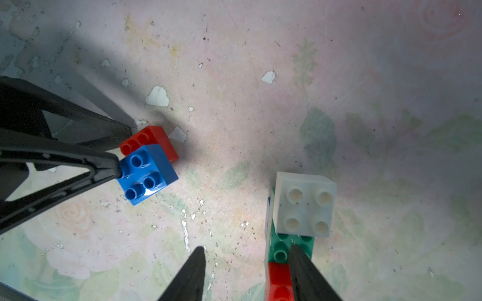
the white brick at (x=305, y=206) left-right offset relative to the gripper = 3.5 centimetres right
the white brick at (x=305, y=206) vertical displacement from TCP boresight, wrist camera = 2.0 centimetres up
distance, fingertips to the green bar at (x=280, y=246) = 3.8 centimetres
forward gap from the gripper tips along the gripper's pointing direction to the white brick at (x=305, y=206) = 1.2 centimetres
